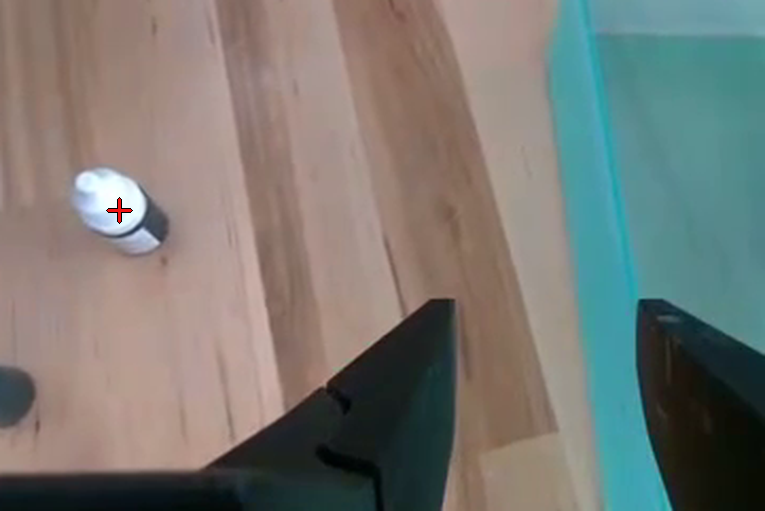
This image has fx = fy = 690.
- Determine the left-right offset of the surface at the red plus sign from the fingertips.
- 120 mm to the left
